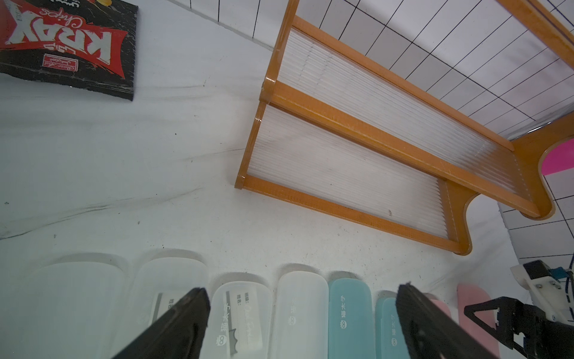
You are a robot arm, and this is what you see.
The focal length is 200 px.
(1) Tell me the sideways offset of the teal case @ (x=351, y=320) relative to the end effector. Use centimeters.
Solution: Just about 8.3 cm to the right.
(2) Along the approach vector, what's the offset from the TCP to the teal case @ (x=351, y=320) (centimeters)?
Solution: Approx. 11.4 cm.
